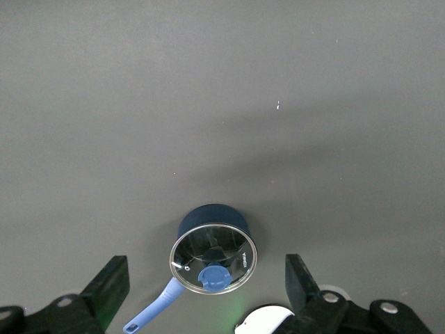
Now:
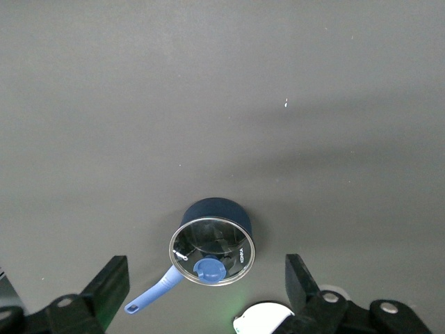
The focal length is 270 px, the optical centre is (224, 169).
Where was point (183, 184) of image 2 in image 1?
[179, 192]
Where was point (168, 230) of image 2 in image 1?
[165, 242]
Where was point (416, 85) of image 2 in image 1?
[396, 83]
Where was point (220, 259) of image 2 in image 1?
[224, 265]
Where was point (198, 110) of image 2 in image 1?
[191, 117]
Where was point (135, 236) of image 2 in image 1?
[130, 251]
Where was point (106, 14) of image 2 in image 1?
[92, 22]
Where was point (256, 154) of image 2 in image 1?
[251, 157]
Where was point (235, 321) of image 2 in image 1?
[236, 329]
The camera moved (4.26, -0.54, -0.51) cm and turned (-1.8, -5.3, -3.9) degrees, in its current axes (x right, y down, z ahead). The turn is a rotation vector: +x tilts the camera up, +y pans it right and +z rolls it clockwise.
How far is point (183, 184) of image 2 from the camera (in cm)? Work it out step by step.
Same point in image 1: (179, 192)
Lens distortion: small
Without the rotation = (179, 192) rotated by (1.8, 5.3, 3.9) degrees = (203, 181)
Shift in x = 203 − 183 = 20 px
Pixels from centre = 203 − 224 = -21 px
Depth = (focal length × move right − pixels from centre × move ahead) ÷ shift = (270 × 4.26 − (-21) × (-0.51)) ÷ 20 = (1150.2 − 10.71) ÷ 20 = 1139.49 ÷ 20 = 57.0 cm
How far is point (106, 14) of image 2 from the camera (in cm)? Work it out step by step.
Same point in image 1: (92, 22)
Lens distortion: small
Without the rotation = (92, 22) rotated by (1.8, 5.3, 3.9) degrees = (130, 9)
Shift in x = 130 − 106 = 24 px
Pixels from centre = 130 − 224 = -94 px
Depth = (focal length × move right − pixels from centre × move ahead) ÷ shift = (270 × 4.26 − (-94) × (-0.51)) ÷ 24 = (1150.2 − 47.94) ÷ 24 = 1102.26 ÷ 24 = 45.9 cm
